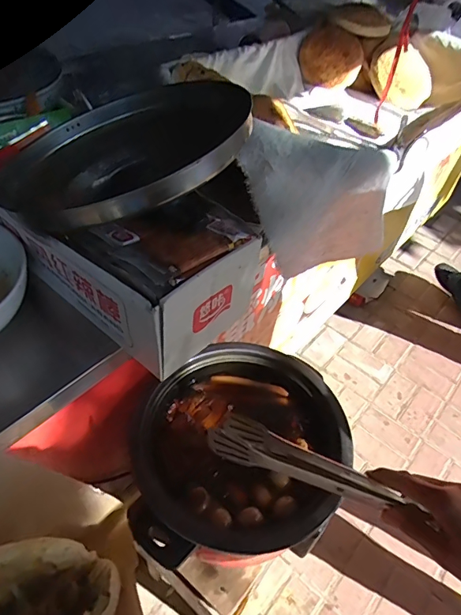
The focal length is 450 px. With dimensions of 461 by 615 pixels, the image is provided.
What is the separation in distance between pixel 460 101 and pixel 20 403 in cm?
99.8

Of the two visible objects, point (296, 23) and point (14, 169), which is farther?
point (296, 23)

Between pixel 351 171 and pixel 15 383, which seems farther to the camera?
pixel 351 171

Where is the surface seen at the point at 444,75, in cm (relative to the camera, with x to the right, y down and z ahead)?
(48.0, -52.1, 101.0)

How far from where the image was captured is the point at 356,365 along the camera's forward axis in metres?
1.622

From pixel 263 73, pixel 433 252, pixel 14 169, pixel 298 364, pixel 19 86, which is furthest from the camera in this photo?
pixel 433 252

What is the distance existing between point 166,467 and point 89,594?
37.0cm

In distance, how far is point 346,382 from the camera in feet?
5.108

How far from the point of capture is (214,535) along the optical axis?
584mm

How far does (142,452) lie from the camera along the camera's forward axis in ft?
2.036

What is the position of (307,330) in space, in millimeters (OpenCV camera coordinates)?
(294, 89, 1718)

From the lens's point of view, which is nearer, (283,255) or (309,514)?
(309,514)

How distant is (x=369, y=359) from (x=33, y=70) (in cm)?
134.9

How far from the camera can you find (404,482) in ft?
1.315

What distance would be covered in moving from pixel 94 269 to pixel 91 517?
0.711 ft

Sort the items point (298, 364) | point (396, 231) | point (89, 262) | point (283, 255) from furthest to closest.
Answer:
point (396, 231), point (298, 364), point (283, 255), point (89, 262)

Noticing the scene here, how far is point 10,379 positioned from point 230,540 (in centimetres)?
34.5

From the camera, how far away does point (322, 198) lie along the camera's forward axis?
66.5cm

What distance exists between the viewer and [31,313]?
568mm

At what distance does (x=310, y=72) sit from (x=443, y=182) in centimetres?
103.5

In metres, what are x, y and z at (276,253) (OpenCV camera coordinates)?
(0.071, -0.083, 0.688)

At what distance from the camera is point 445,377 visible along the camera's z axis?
63.90 inches

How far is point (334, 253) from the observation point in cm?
72.7
